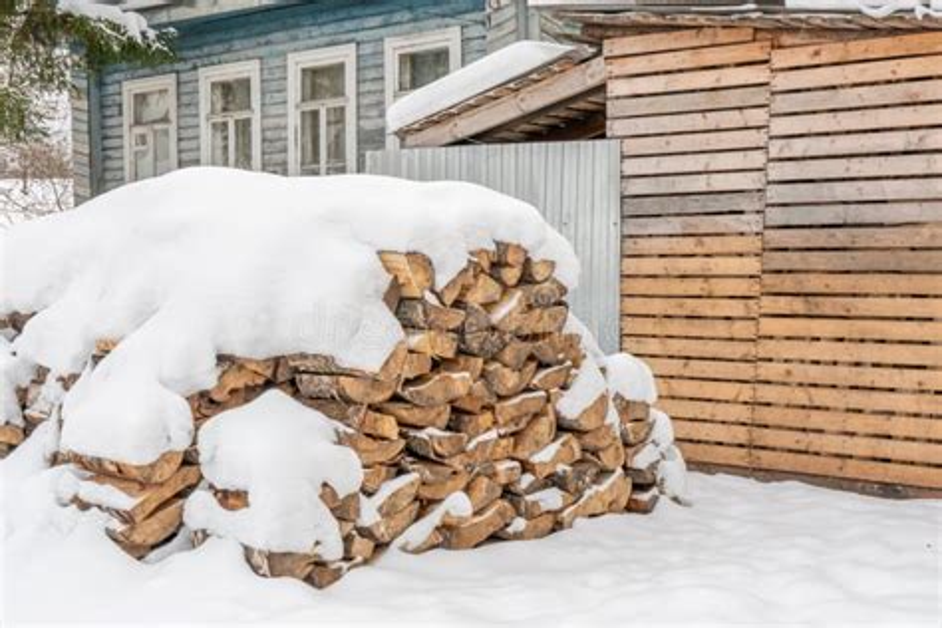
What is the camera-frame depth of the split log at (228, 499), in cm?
330.9
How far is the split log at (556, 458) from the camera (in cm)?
438.9
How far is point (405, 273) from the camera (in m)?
3.73
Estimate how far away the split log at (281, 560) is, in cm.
321.9
